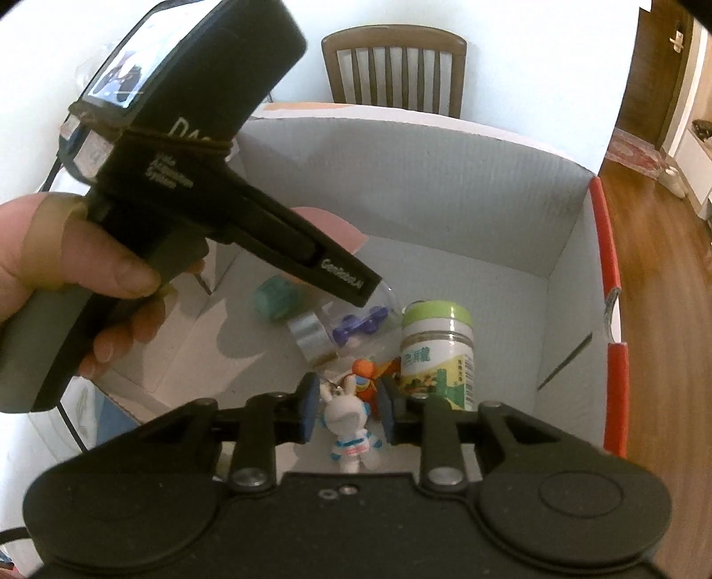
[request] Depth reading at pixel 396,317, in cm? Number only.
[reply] 23.7
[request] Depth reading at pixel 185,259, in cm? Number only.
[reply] 13.7
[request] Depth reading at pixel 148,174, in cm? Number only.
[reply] 8.5
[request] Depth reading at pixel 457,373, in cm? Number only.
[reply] 16.6
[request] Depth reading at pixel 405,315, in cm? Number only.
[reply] 19.9
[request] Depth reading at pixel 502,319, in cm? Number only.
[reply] 22.5
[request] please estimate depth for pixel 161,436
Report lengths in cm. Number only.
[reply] 6.9
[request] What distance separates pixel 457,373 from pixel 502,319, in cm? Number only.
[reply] 8.4
